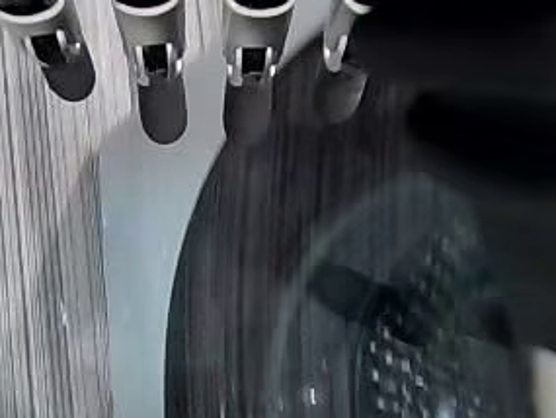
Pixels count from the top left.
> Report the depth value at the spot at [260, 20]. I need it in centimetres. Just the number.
13.7
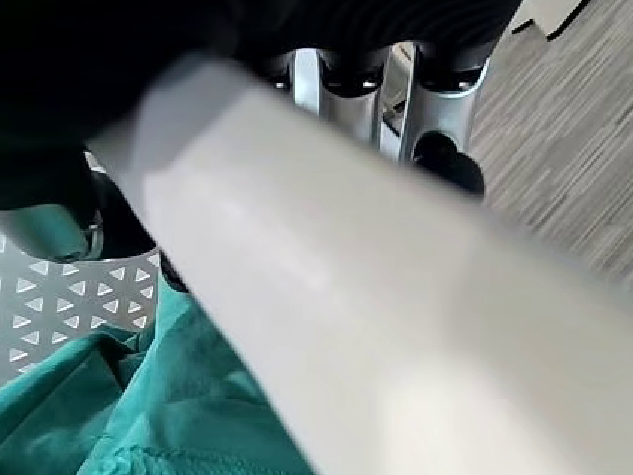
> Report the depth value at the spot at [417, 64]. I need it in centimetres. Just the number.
11.9
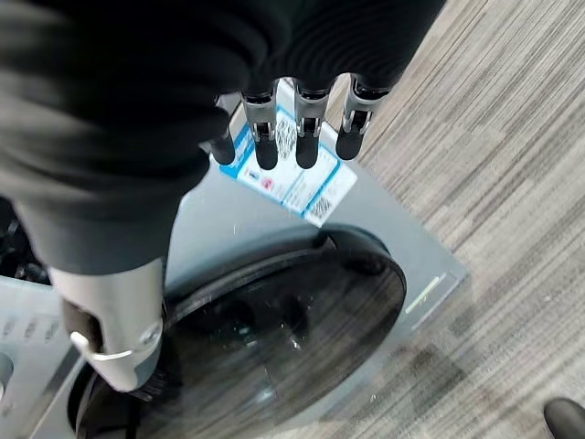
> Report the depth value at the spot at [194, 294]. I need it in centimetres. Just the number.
24.8
